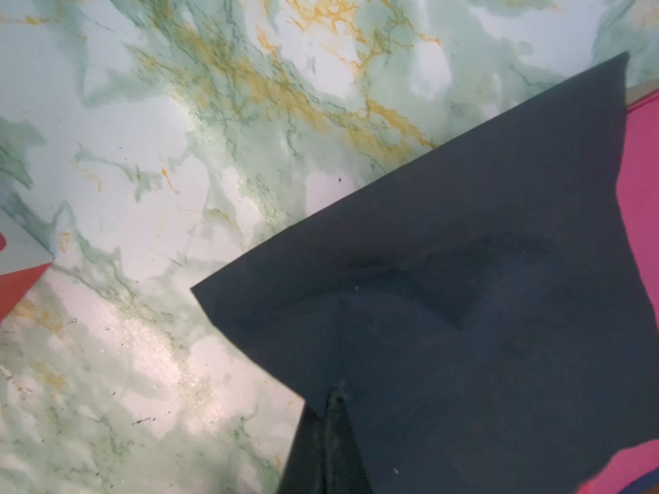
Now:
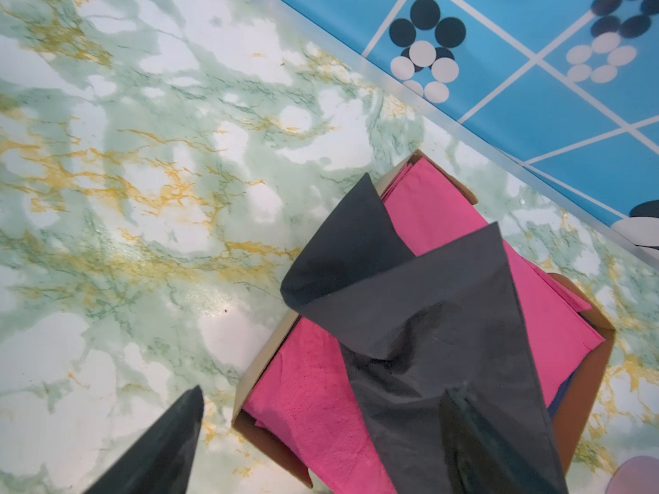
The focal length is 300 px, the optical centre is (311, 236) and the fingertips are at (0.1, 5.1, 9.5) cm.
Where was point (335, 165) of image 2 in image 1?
[536, 59]
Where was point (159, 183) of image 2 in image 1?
out of view
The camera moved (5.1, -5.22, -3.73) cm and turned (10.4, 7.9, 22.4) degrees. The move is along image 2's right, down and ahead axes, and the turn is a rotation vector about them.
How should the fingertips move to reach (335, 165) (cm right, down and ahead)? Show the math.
Match in image 1: (536, 59)
Lens distortion: small
Without the rotation = (536, 59) rotated by (-10.4, -7.9, -22.4) degrees = (401, 82)
Disparity in y = 82 − 165 = -83 px
Pixels from centre = 82 − 236 = -154 px
Depth = (focal length × move down − pixels from centre × move ahead) / disparity = (300 × (-5.22) − (-154) × (-3.73)) / (-83) = (-1566 − 574.42) / (-83) = -2140.42 / (-83) = 25.8 cm
Right of the camera ≈ 2.1 cm
Down from the camera ≈ -5.7 cm
From the fingertips = (right, down, depth) − fingertips = (2.1, -5.7, 25.8) − (0.1, 5.1, 9.5) = (2.0, -10.8, 16.3) cm
Between the fingers? no
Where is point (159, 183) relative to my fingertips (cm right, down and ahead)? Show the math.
Match in image 1: out of view, so can't triangulate
Estimated depth ≈ 23.4 cm
Right of the camera ≈ -12.0 cm
Down from the camera ≈ -3.9 cm
From the fingertips = (right, down, depth) − fingertips = (-12.0, -3.9, 23.4) − (0.1, 5.1, 9.5) = (-12.1, -9.0, 13.9) cm
Between the fingers? no
